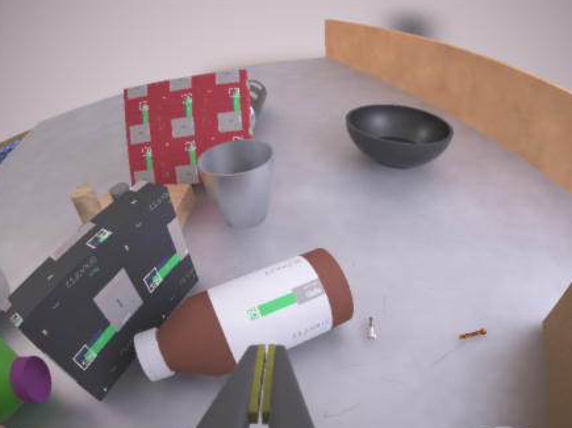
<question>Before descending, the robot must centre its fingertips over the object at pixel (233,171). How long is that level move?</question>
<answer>around 19.4 centimetres</answer>
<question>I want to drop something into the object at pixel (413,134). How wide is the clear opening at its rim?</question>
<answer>around 12.5 centimetres</answer>
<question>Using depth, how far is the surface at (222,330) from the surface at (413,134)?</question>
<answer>around 37.0 centimetres</answer>
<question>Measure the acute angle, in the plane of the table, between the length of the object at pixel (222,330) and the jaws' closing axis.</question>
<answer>around 26°</answer>
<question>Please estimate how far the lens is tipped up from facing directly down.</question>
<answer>around 53°</answer>
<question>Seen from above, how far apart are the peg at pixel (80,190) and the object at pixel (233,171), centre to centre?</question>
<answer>around 14.8 centimetres</answer>
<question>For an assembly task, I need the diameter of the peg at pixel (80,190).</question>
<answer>around 2.4 centimetres</answer>
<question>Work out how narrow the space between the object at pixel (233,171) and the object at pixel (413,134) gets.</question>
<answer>around 11.3 centimetres</answer>
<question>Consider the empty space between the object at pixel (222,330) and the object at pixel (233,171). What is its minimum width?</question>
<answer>around 7.6 centimetres</answer>
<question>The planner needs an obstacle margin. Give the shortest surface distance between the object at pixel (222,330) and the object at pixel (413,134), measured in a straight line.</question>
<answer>around 17.0 centimetres</answer>
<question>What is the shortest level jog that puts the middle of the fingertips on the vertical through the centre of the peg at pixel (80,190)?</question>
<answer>around 24.6 centimetres</answer>
